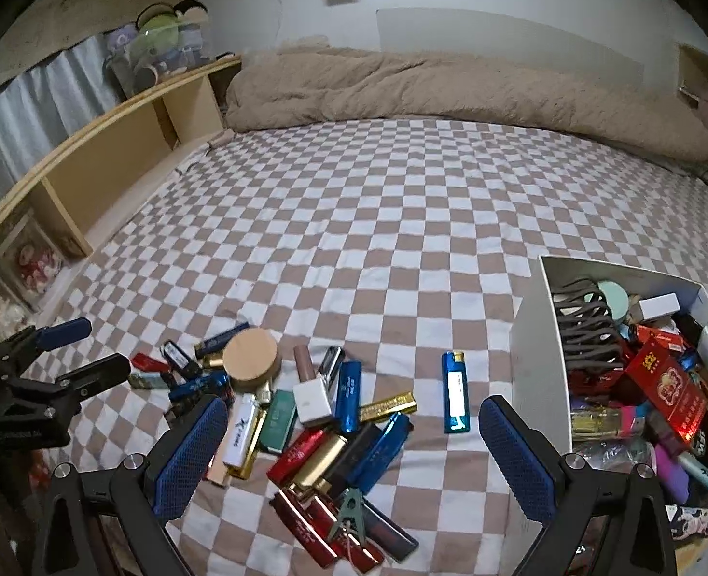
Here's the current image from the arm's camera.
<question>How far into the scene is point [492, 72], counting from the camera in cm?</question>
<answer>Close to 69.7 cm.</answer>
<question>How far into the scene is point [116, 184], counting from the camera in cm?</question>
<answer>Close to 74.4 cm.</answer>
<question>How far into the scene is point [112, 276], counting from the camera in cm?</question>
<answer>Close to 47.3 cm.</answer>
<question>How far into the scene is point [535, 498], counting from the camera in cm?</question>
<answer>Close to 5.7 cm.</answer>
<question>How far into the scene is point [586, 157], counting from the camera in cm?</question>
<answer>Close to 57.9 cm.</answer>
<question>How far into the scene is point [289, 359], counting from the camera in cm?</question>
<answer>Close to 32.1 cm.</answer>
